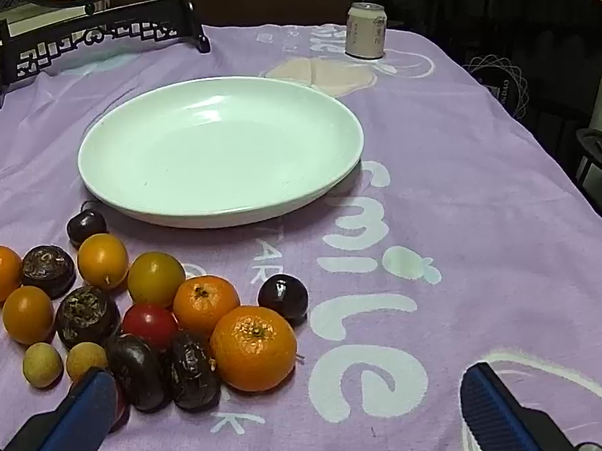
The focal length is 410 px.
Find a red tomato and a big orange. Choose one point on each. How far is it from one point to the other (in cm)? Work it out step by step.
Red tomato: pixel (152, 323), depth: about 22.3 cm
Big orange: pixel (253, 344), depth: about 20.3 cm
Offset across the image: about 6.0 cm
Depth offset = 22.3 - 20.3 = 2.0 cm
Total distance = sqrt(offset across the image^2 + depth offset^2) = sqrt(6.0^2 + 2.0^2) = 6.3 cm
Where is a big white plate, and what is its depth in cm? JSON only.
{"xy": [227, 150], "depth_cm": 38.5}
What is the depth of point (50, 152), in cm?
39.3
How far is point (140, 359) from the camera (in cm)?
19.0
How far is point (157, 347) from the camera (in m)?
0.22
